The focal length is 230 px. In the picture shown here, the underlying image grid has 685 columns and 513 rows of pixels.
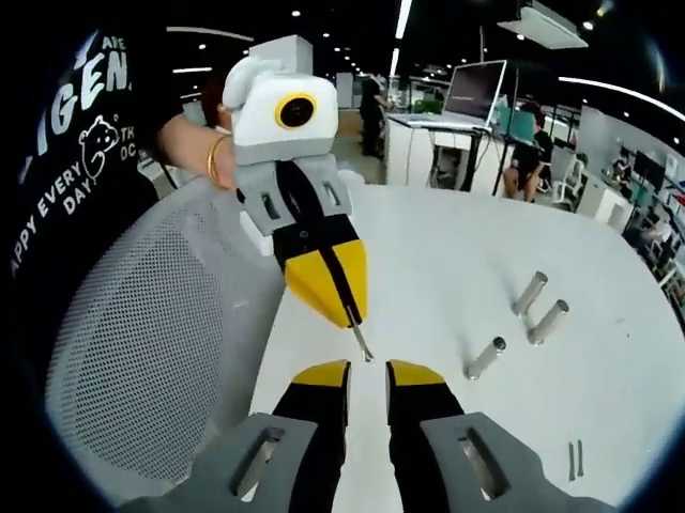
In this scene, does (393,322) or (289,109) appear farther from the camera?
(393,322)

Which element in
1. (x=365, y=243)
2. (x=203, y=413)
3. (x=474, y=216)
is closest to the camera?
(x=203, y=413)

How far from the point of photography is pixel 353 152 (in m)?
3.584

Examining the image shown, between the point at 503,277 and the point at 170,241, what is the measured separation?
0.438 meters

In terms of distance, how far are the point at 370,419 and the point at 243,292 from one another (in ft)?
0.748

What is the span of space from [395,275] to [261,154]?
0.726 feet

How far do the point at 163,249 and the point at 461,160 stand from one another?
2.370 meters

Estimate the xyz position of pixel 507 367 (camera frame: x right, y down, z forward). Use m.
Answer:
(0.163, 0.115, 0.184)

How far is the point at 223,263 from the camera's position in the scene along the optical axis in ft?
0.865

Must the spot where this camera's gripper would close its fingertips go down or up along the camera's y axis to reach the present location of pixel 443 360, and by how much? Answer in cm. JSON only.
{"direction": "down", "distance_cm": 3.9}

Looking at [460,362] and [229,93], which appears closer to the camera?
[229,93]

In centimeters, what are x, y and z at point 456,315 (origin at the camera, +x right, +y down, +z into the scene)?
(11.8, 6.5, 24.3)

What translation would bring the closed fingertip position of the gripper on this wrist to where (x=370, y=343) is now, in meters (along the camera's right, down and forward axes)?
(0.011, 0.023, 0.095)

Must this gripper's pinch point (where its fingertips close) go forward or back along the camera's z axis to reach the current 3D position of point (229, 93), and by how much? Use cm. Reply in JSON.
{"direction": "back", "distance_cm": 2.4}

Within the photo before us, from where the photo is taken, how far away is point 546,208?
49.9 cm

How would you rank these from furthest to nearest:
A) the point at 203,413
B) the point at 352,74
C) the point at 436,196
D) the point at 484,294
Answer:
1. the point at 352,74
2. the point at 436,196
3. the point at 484,294
4. the point at 203,413

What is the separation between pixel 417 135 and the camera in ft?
5.529

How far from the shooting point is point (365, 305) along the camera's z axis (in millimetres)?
126

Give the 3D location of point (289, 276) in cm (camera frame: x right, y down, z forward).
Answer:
(-3.6, 0.9, 12.1)

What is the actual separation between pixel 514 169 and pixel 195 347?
2499mm

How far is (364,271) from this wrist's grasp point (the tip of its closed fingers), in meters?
0.056

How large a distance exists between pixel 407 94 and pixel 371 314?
4.615m

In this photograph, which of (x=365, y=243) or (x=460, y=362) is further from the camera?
(x=365, y=243)

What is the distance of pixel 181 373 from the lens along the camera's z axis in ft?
0.543

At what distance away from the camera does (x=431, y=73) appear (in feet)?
9.732

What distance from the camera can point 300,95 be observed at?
4.24 inches

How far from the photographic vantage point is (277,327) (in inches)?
9.26
